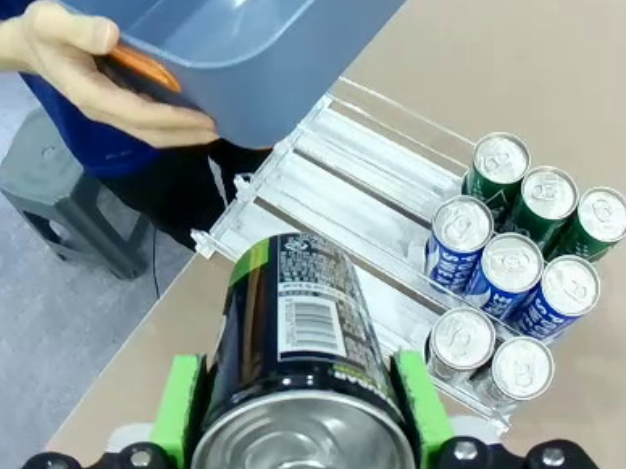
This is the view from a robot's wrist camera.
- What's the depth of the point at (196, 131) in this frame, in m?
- 0.366 meters or so.
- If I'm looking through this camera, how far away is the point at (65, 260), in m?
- About 1.669 meters from the camera.
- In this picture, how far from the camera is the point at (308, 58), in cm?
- That's 34.4 centimeters.
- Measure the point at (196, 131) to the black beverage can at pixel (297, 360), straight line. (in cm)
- Around 27.2 centimeters.
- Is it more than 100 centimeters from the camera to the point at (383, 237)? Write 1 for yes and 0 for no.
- 0
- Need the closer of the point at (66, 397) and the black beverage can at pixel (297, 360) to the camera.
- The black beverage can at pixel (297, 360) is closer.
